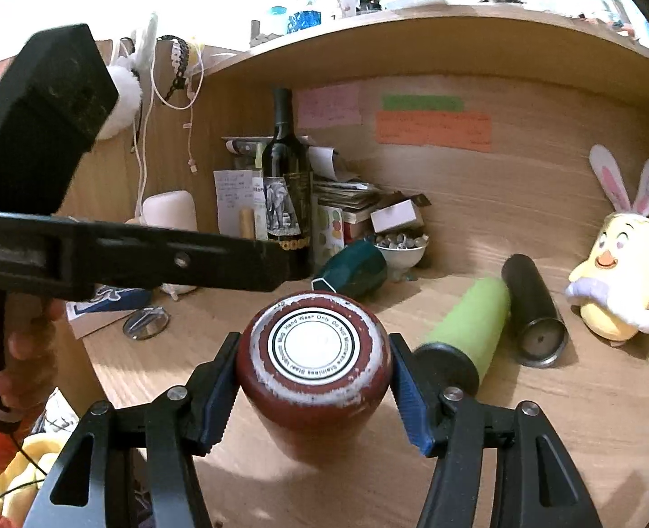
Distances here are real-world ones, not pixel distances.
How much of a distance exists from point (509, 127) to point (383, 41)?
245 mm

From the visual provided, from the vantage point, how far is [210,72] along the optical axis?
0.352m

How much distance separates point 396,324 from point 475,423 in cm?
27.3

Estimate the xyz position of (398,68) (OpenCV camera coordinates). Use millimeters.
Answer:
(125, -321, 363)

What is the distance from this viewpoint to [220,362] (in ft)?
0.304

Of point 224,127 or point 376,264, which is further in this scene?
point 224,127

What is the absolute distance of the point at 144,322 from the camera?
31.7cm

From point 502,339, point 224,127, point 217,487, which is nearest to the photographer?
point 217,487

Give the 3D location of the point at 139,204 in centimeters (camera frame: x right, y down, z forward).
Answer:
(-29.3, -9.7, 36.6)

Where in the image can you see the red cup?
(313,354)

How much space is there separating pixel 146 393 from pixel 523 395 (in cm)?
37.0

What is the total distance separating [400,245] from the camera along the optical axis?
0.420 meters

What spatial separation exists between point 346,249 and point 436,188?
0.709ft

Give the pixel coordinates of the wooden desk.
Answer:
(595, 429)

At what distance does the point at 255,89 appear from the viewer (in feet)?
1.637

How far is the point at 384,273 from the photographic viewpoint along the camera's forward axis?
1.244 ft

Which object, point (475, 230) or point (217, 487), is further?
point (475, 230)

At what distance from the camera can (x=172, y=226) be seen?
0.355 metres

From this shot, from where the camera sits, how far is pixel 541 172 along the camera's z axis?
1.085 ft
